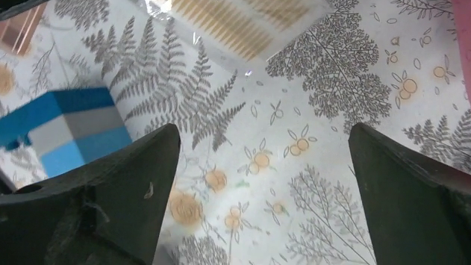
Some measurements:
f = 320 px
Operator: Forward distance along the gripper's axis, fingertips to the brown palette at 10,31? (Unit: cm)
Robot: 14.6 centimeters
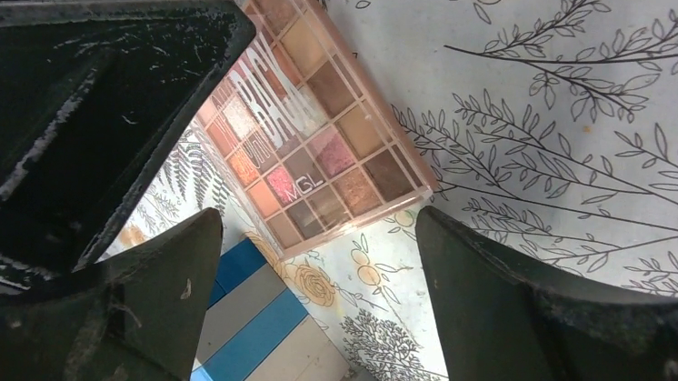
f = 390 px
Operator: Forward distance along the gripper's axis, fingertips to the brown square palette? (Unit: cm)
Robot: 4.5 centimeters
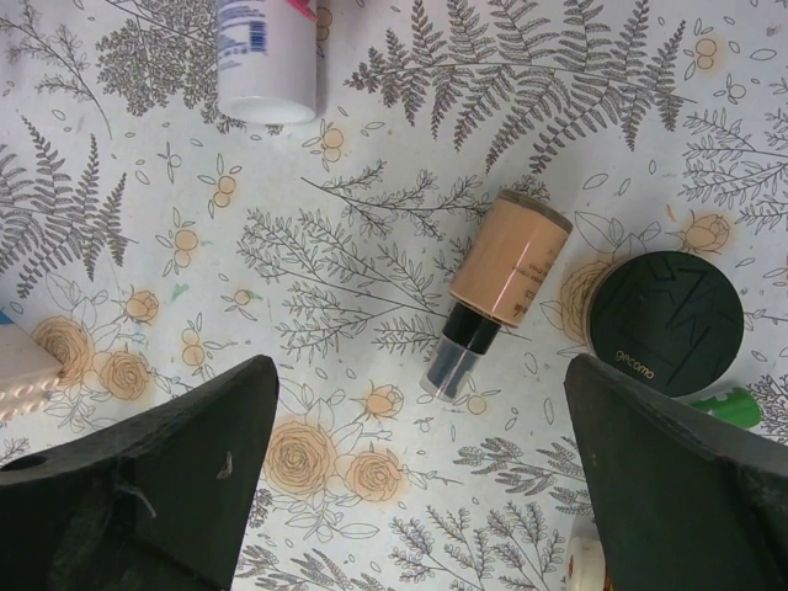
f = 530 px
Operator: Forward distance along the gripper's axis, fingertips to the white tube at 264,30? (Unit: cm)
Robot: 15.5 centimeters
